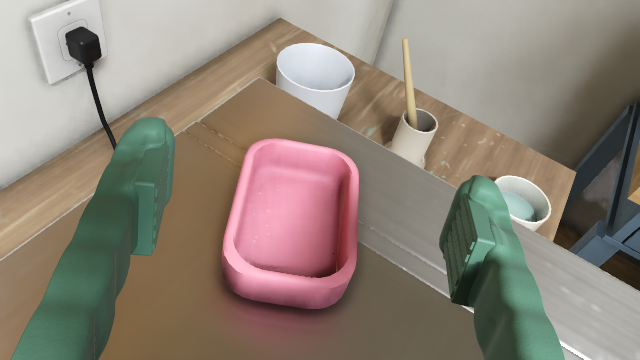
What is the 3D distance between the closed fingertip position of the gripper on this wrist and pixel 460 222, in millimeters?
52

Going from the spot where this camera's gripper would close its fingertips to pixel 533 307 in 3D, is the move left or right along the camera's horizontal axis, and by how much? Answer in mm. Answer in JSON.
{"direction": "right", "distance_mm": 56}

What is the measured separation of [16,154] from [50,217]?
0.086m

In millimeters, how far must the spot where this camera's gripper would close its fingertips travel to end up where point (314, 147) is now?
127

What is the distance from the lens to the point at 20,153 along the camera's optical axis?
57.4 cm

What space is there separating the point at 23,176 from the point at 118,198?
21.94 inches

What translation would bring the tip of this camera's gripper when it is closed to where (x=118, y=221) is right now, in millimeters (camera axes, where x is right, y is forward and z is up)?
(-47, -58, -7)

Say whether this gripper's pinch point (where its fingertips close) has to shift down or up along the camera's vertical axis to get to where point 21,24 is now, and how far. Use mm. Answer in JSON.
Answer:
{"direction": "up", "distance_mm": 160}

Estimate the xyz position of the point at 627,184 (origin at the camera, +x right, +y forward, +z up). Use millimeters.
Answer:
(635, 1001, -9)

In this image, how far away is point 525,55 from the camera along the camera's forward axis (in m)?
1.378

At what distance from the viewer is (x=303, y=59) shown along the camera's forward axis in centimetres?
75.7

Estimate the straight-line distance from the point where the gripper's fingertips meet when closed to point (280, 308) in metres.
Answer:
0.107

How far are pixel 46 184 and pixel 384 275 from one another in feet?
1.585

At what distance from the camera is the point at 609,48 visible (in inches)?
49.34

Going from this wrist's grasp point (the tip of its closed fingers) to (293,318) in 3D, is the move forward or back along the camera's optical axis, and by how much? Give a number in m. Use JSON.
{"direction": "forward", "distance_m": 0.080}

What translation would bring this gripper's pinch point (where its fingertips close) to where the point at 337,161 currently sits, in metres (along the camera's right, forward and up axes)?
(0.013, 0.127, 0.015)

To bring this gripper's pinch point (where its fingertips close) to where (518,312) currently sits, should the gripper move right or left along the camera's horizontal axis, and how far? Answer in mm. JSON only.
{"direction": "right", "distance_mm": 50}

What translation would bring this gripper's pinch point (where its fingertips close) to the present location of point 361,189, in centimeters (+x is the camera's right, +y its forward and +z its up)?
(3.0, 15.0, -0.3)

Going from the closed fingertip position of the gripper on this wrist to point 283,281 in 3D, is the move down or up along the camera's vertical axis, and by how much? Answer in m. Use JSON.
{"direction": "down", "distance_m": 0.047}

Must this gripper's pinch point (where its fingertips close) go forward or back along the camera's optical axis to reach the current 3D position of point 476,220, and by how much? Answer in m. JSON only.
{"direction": "back", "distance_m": 0.025}
